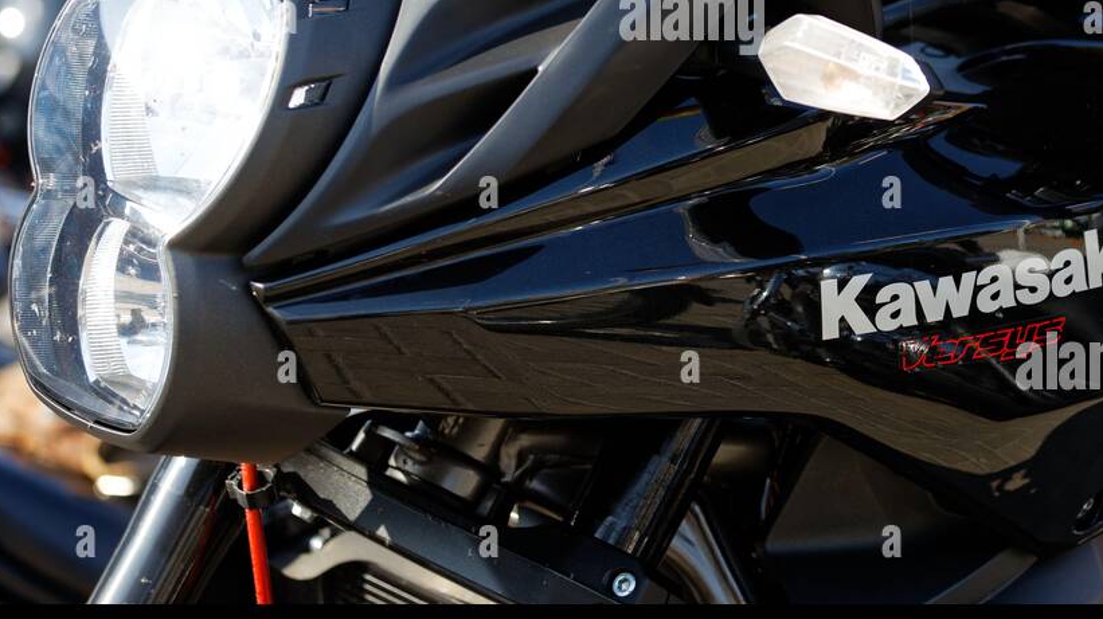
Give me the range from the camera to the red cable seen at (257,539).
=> Approximately 208.0 centimetres.
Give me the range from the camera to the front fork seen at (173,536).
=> Approximately 211.1 centimetres.
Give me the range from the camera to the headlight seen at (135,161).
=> Approximately 192.9 centimetres.
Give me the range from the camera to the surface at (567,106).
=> Approximately 194.2 centimetres.
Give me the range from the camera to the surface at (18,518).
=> Approximately 291.5 centimetres.
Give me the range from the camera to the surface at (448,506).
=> Approximately 207.5 centimetres.
